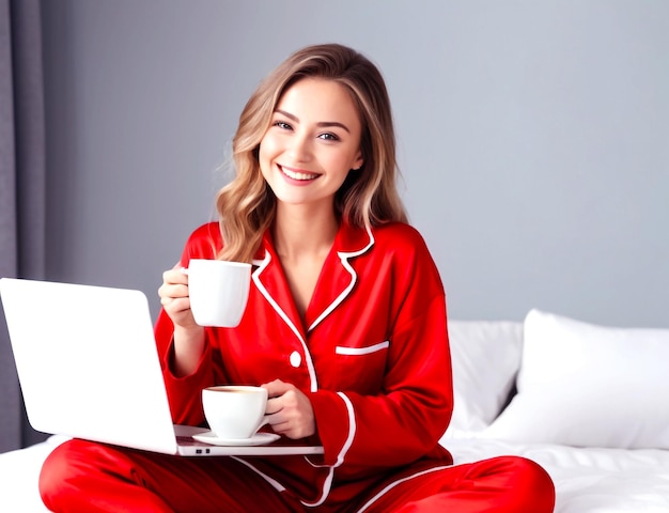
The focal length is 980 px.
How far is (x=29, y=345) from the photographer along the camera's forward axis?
4.66 feet

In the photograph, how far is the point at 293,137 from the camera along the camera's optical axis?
1753mm

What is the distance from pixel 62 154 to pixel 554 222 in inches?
61.6

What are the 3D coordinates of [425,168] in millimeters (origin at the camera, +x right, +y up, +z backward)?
(279, 269, -2984)

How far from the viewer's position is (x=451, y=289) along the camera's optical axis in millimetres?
2986

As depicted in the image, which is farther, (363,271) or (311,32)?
(311,32)

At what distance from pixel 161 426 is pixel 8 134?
1.76 m

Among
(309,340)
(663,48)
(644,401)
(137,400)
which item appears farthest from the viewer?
(663,48)

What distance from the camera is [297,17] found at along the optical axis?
10.0ft

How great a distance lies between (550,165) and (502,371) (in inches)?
25.9

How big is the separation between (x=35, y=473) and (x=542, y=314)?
1458 mm

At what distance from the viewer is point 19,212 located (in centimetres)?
296

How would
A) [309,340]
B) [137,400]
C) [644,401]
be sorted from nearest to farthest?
[137,400] < [309,340] < [644,401]

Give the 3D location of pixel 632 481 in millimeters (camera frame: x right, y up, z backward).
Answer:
(582, -440, -1908)

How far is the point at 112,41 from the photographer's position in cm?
314

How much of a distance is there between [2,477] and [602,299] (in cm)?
184

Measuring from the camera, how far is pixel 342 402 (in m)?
1.56

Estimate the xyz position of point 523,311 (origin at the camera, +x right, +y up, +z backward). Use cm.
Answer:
(57, -17, -296)

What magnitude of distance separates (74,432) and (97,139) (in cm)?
188

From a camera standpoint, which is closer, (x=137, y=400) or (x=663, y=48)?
(x=137, y=400)

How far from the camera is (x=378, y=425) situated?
158 cm

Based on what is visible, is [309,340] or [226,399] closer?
[226,399]

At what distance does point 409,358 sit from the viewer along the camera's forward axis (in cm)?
172
